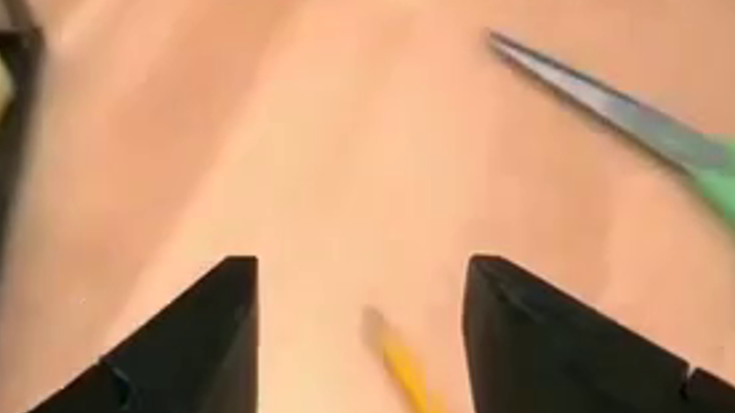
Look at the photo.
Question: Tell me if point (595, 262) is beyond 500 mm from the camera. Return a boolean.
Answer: false

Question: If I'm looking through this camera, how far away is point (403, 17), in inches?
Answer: Depth: 14.3 in.

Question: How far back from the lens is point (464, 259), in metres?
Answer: Roughly 0.298 m from the viewpoint.

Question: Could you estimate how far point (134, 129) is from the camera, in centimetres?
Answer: The depth is 32.3 cm.

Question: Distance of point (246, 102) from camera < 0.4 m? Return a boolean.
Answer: true

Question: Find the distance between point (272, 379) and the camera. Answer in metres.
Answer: Approximately 0.270 m.

